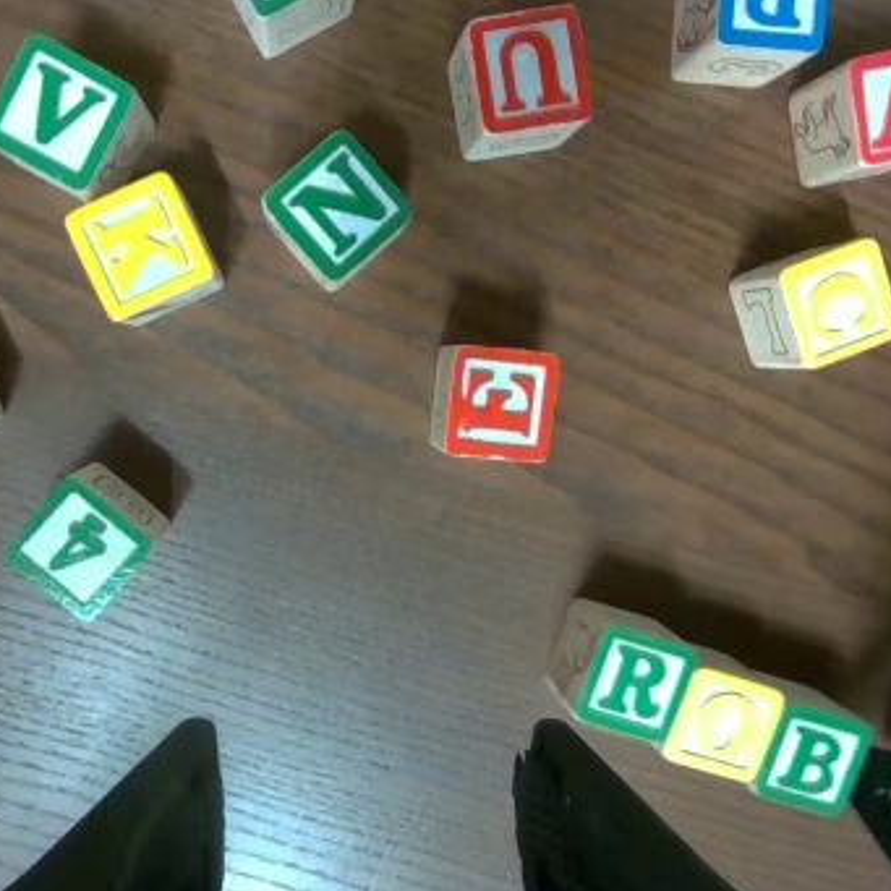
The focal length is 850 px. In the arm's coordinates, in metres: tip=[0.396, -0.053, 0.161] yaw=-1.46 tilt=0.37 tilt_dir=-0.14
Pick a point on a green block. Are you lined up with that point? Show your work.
Green block: pixel (338, 207)
Where the gripper would land: (309, 525)
Gap right in the picture ≈ 0.006 m
Gap up in the picture ≈ 0.090 m
Picture right, in the arm's axes = (cos(yaw), sin(yaw)) = (cos(-1.46), sin(-1.46)) = (0.111, -0.994)
Picture up, in the arm's axes = (-sin(yaw), cos(yaw)) = (0.994, 0.111)
Move = gap right * picture right + gap up * picture up = 0.006 * (0.111, -0.994) + 0.090 * (0.994, 0.111) = (0.090, 0.004) m
New position = tip + move = (0.396, -0.053) + (0.090, 0.004) = (0.486, -0.049) m
Length of the move = sqrt(0.090^2 + 0.004^2) = 0.090 m
Lined up (within 0.02 m)? 0.090 >= 0.02, so no
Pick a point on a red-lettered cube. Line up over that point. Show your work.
Red-lettered cube: pixel (495, 380)
Where the gripper would land: (309, 525)
Gap right in the picture ≈ 0.049 m
Gap up in the picture ≈ 0.045 m
Picture right, in the arm's axes = (cos(yaw), sin(yaw)) = (cos(-1.46), sin(-1.46)) = (0.111, -0.994)
Picture up, in the arm's axes = (-sin(yaw), cos(yaw)) = (0.994, 0.111)
Move = gap right * picture right + gap up * picture up = 0.049 * (0.111, -0.994) + 0.045 * (0.994, 0.111) = (0.050, -0.044) m
New position = tip + move = (0.396, -0.053) + (0.050, -0.044) = (0.446, -0.097) m
Length of the move = sqrt(0.050^2 + (-0.044)^2) = 0.067 m
Already lined up (within 0.02 m)? 0.067 >= 0.02, so no
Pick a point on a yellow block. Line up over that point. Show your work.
Yellow block: pixel (727, 725)
Where the gripper would land: (309, 525)
Gap right in the picture ≈ 0.122 m
Gap up in the picture ≈ -0.055 m
Picture right, in the arm's axes = (cos(yaw), sin(yaw)) = (cos(-1.46), sin(-1.46)) = (0.111, -0.994)
Picture up, in the arm's axes = (-sin(yaw), cos(yaw)) = (0.994, 0.111)
Move = gap right * picture right + gap up * picture up = 0.122 * (0.111, -0.994) + (-0.055) * (0.994, 0.111) = (-0.041, -0.127) m
New position = tip + move = (0.396, -0.053) + (-0.041, -0.127) = (0.355, -0.180) m
Length of the move = sqrt((-0.041)^2 + (-0.127)^2) = 0.133 m
Already lined up (within 0.02 m)? 0.133 >= 0.02, so no
